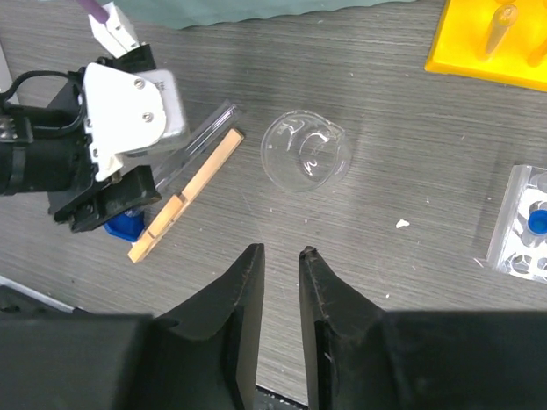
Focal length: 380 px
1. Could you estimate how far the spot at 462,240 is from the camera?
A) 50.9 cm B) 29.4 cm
B
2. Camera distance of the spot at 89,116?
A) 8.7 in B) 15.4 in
A
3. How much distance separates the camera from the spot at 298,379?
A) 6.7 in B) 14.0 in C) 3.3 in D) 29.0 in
B
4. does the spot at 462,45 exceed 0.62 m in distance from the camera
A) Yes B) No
B
